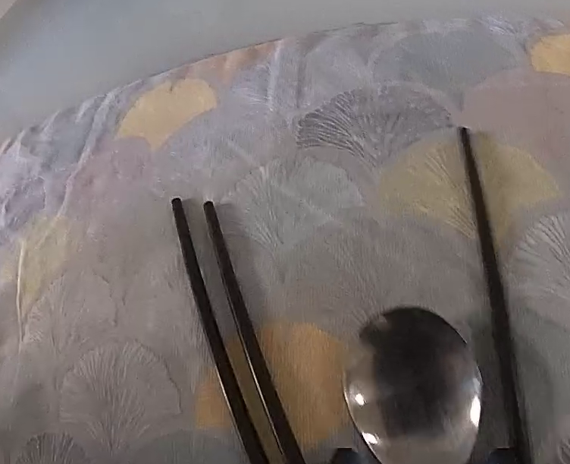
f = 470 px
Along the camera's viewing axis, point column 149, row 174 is 8 inches out.
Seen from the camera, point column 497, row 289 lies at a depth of 5 inches.
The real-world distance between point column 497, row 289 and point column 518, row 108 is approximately 3 inches.
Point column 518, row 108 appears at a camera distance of 6 inches.
